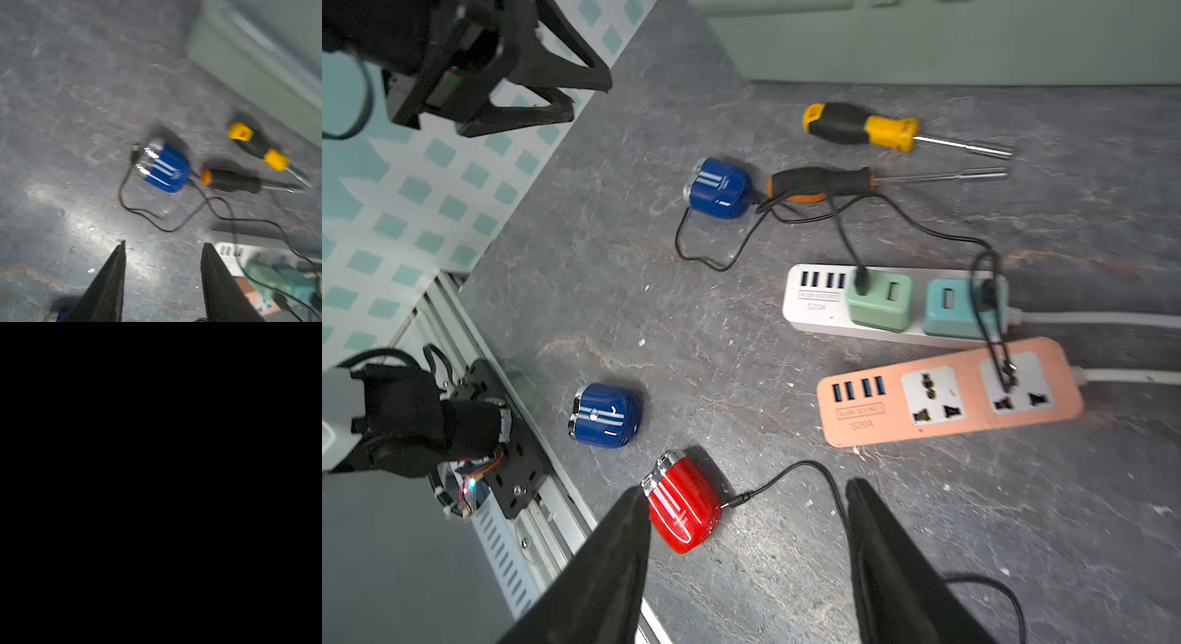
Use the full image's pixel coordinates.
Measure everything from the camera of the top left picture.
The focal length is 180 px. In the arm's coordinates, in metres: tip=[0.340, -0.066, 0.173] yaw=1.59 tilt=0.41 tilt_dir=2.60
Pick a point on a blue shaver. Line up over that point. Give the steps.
Blue shaver: pixel (167, 170)
Going straight down, the gripper lands at: (136, 179)
Offset right in the picture ≈ 0.036 m
Offset up in the picture ≈ 0.018 m
Picture right, in the arm's axes = (cos(yaw), sin(yaw)) = (cos(1.59), sin(1.59)) = (-0.019, 1.000)
Picture up, in the arm's axes = (-sin(yaw), cos(yaw)) = (-1.000, -0.019)
Move = offset right × picture right + offset up × picture up = 0.036 × (-0.019, 1.000) + 0.018 × (-1.000, -0.019) = (-0.019, 0.036) m
Goal = tip + move = (0.340, -0.066) + (-0.019, 0.036) = (0.321, -0.030) m
Distance to move = √((-0.019)² + 0.036²) = 0.041 m
Lined up to begin with (within 0.02 m)? 0.041 ≥ 0.02, so no
